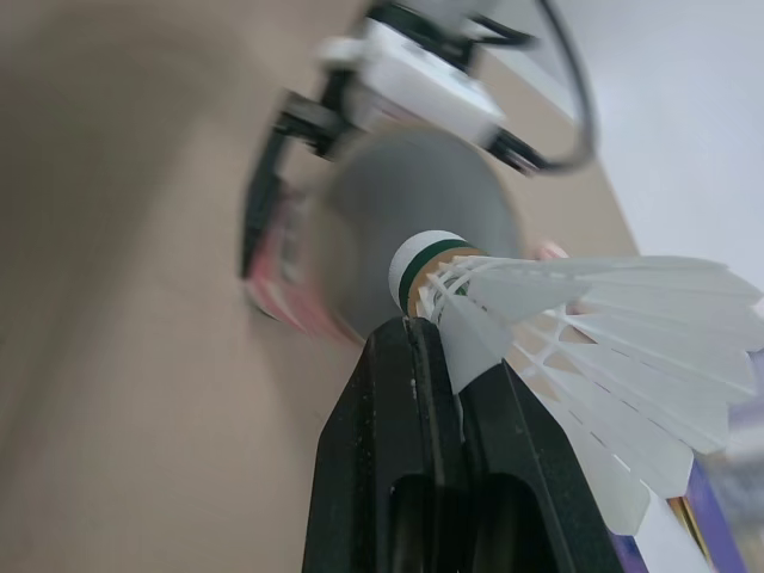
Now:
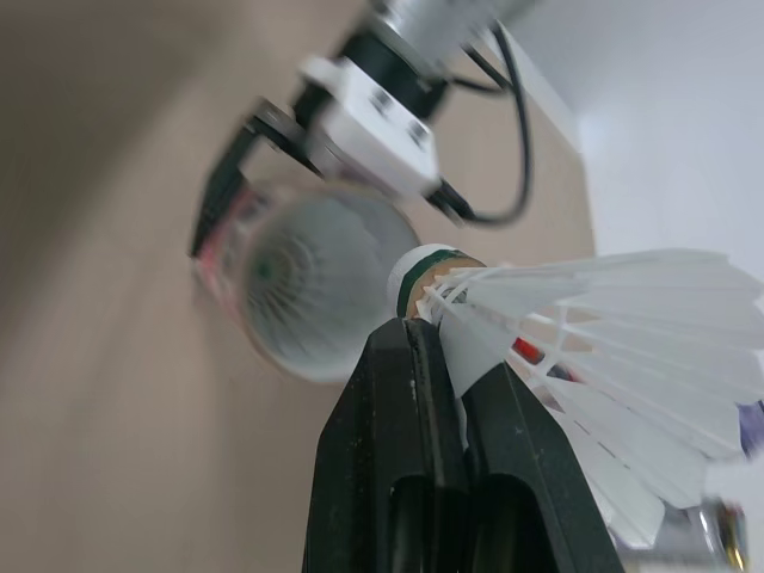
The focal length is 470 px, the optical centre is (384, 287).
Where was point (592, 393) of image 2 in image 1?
moved
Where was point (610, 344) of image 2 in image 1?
moved
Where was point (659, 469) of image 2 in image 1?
moved
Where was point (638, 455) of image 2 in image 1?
moved
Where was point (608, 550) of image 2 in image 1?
on the gripper
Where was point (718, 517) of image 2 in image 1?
out of view
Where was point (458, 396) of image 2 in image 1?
on the gripper
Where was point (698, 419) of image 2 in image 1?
moved
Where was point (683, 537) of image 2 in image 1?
out of view
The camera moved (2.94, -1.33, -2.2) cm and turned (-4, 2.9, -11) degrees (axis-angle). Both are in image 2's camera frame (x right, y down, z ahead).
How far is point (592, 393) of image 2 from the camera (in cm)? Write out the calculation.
In image 1: it moved, so can't triangulate
Estimated depth ≈ 9.6 cm
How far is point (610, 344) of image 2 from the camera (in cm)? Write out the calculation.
In image 1: it moved, so can't triangulate
Estimated depth ≈ 9.7 cm
